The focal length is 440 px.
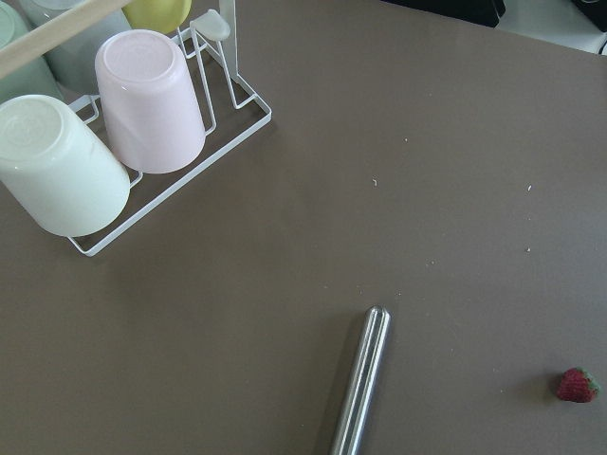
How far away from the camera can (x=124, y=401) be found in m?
0.38

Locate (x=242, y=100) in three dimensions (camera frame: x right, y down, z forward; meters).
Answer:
(-0.065, -0.137, 0.467)

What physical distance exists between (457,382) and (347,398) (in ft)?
0.36

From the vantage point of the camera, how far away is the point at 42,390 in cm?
37.1

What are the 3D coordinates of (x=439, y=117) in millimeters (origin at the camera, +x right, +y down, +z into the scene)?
(152, -127, 496)

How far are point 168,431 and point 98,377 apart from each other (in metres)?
0.08

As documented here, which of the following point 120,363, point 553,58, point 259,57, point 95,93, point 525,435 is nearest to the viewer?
point 95,93

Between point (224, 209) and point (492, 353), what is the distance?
29.9 centimetres

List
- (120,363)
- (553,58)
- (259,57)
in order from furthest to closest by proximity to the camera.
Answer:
(553,58)
(259,57)
(120,363)

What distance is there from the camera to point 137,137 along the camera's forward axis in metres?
0.31

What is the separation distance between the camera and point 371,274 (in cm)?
43.8

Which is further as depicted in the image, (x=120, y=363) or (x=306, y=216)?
(x=306, y=216)

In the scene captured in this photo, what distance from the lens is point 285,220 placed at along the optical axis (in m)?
0.44

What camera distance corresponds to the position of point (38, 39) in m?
0.27

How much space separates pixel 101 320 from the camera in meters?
0.39

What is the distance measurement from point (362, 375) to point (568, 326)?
227 mm

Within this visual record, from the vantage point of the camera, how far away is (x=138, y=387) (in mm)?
382

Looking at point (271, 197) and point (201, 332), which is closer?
point (201, 332)

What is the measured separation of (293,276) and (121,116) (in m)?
0.21

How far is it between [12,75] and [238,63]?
0.778ft

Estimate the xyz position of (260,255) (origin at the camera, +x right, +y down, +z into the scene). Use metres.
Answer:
(-0.042, 0.025, 0.427)

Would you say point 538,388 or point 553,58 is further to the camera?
point 553,58

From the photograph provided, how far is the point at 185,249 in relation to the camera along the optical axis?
0.42 metres
